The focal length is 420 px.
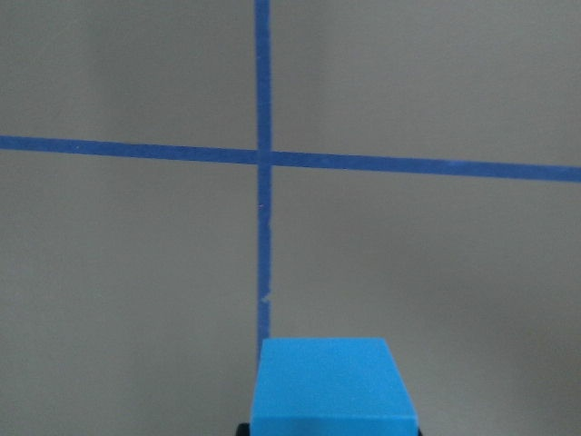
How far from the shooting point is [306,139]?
0.300 meters

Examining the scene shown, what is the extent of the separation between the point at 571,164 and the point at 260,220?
0.220 meters

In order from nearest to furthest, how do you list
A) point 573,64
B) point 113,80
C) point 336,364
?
point 336,364 → point 573,64 → point 113,80

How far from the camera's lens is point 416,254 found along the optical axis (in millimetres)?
311

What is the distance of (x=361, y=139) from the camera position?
29.6cm

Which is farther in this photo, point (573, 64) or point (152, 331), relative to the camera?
point (152, 331)

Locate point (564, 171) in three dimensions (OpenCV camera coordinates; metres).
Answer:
(0.187, -0.031, 0.286)

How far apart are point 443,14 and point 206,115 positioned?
17.4cm

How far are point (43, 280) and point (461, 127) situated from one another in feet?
1.151

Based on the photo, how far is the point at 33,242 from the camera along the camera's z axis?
34.4 cm

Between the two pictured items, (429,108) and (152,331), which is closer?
(429,108)

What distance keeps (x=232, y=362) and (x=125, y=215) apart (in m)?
0.149

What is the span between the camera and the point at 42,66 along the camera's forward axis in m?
0.309

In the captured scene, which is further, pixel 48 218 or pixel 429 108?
pixel 48 218

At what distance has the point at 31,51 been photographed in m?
0.307

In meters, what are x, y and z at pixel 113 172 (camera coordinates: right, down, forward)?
(-0.136, -0.034, 0.322)

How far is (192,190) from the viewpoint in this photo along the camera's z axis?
31.9 centimetres

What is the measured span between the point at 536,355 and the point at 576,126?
0.561 feet

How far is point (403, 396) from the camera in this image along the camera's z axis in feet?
0.440

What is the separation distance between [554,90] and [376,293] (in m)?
0.185

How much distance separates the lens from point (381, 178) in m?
0.301

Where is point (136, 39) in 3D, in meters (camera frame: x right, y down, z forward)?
(-0.109, -0.126, 0.297)

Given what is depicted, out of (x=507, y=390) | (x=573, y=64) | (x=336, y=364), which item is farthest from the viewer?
(x=507, y=390)
